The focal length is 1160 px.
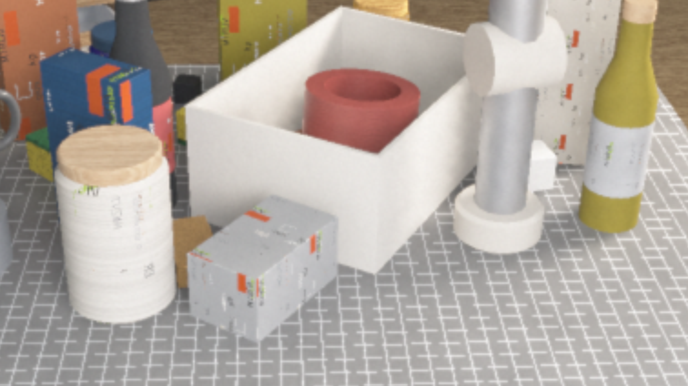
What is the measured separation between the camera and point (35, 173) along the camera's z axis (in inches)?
47.39

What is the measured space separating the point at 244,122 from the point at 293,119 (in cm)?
21.7

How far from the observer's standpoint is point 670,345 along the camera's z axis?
96.7cm

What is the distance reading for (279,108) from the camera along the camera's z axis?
122.7cm

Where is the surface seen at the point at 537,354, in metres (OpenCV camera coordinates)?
(0.162, 0.134, 0.955)

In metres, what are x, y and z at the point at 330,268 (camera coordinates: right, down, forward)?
(-0.012, 0.067, 1.035)

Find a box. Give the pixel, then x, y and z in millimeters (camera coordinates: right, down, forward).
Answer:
[263,266], at (-65, 60, 948)

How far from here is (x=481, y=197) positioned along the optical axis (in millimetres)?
1083

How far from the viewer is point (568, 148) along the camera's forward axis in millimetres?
1234

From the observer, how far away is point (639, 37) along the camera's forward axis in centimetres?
103.5

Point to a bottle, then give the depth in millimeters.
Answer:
[621,126], 1065 millimeters

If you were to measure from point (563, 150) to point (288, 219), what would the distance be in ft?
1.208

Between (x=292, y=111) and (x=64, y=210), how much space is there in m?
0.370

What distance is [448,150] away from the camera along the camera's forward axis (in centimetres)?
114.7

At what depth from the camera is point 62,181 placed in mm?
930

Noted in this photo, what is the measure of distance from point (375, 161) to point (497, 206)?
0.482ft

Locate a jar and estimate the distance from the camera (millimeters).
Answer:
[115,223], 929 millimeters
